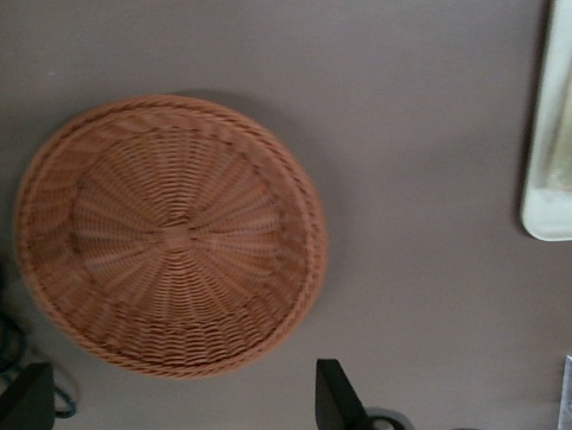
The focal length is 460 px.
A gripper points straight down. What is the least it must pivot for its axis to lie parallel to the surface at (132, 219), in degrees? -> 89°
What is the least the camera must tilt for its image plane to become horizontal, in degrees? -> 23°
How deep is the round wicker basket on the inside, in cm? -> 4 cm
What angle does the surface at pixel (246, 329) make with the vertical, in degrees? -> 39°
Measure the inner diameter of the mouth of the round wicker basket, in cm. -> 27 cm
